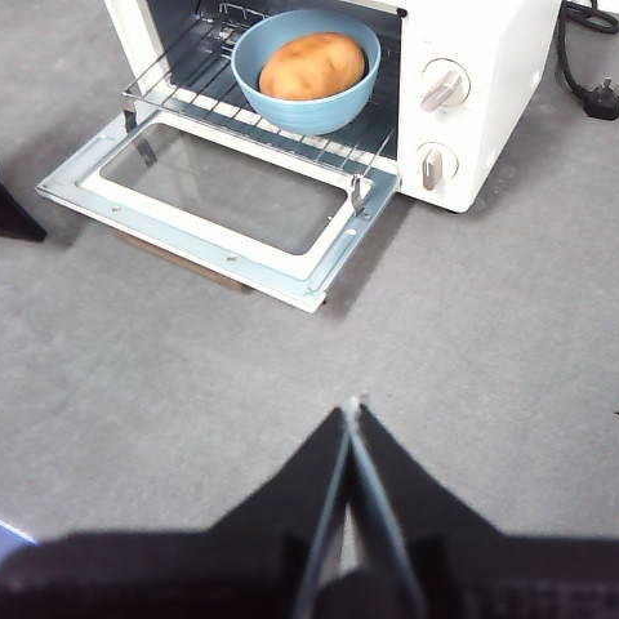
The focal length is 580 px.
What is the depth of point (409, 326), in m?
0.488
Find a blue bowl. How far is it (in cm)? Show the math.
Pixel: (316, 116)
Edge pixels: (234, 52), (373, 86)
Size in pixels = sqrt((373 - 234)**2 + (86 - 52)**2) = 143 px
Physical size ~ 11.7 cm
Distance from the camera = focal length * physical size / size in pixels = 580 * 11.7 / 143 = 47.5 cm
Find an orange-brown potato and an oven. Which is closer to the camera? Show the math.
Orange-brown potato: pixel (320, 65), depth ~ 45.9 cm
Oven: pixel (463, 63), depth ~ 39.8 cm
Depths: 39.8 < 45.9
Closer: oven
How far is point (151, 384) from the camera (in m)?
0.466
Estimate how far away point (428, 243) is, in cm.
53.4
